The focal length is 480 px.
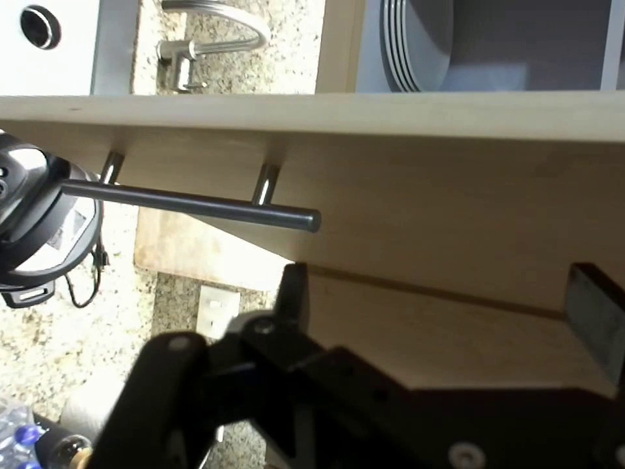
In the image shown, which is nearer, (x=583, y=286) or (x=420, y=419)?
(x=420, y=419)

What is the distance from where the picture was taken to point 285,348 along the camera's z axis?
0.108 m

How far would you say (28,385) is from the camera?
3.224 feet

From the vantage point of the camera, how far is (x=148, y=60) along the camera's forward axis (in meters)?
1.121

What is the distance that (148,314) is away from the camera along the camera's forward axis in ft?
3.937

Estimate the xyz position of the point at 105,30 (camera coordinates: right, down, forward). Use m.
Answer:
(-0.474, -0.470, 1.148)

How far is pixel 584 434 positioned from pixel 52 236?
738mm

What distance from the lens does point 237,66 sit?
1094 mm

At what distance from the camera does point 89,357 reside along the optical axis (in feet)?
3.552

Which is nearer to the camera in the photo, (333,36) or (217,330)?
(333,36)

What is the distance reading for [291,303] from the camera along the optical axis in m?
0.129

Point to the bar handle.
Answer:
(189,203)

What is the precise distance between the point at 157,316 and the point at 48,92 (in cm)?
55.9

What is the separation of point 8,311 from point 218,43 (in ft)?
2.212

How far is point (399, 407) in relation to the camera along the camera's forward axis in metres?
0.081

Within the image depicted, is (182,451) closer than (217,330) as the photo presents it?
Yes

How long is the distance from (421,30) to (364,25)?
4.70 inches

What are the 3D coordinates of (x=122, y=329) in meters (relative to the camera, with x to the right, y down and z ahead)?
(-0.437, 0.221, 1.145)
